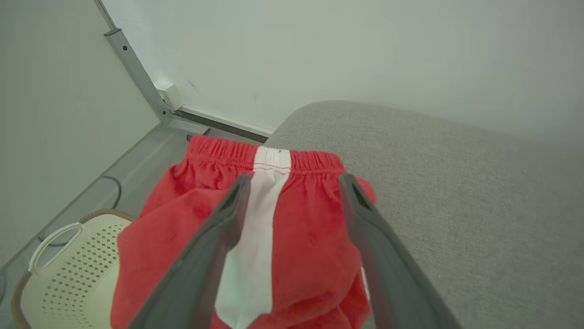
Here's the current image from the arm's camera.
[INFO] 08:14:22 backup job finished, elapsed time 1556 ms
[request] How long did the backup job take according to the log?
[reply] The backup job took 1556 ms.
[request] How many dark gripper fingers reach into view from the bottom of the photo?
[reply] Two
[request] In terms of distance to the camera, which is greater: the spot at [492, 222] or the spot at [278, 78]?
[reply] The spot at [278, 78].
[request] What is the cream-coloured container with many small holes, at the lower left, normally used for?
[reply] It is normally used for holding or carrying things such as laundry.
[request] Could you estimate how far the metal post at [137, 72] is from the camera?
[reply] 25.6 in.
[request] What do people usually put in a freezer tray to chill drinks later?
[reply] Water, to make ice cubes
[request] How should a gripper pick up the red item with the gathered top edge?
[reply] Pinch a fold of fabric and lift gently
